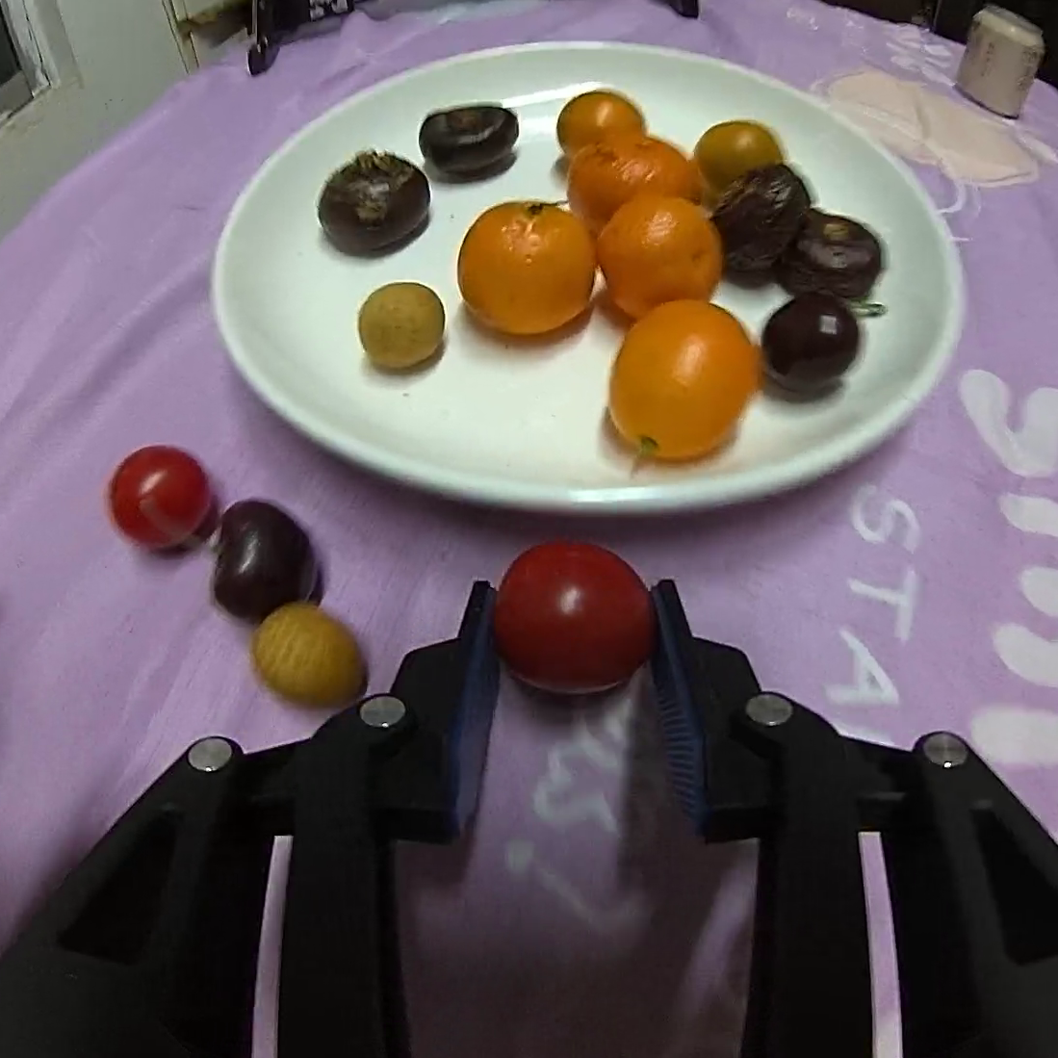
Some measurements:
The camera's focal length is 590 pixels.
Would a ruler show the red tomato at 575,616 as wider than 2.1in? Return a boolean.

false

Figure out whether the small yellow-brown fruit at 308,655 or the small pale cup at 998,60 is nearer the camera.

small yellow-brown fruit

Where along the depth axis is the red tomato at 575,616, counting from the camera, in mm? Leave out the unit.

102

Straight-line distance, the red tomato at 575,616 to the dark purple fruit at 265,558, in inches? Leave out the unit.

3

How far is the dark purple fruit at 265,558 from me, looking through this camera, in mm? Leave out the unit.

119

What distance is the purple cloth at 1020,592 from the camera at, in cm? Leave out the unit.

13

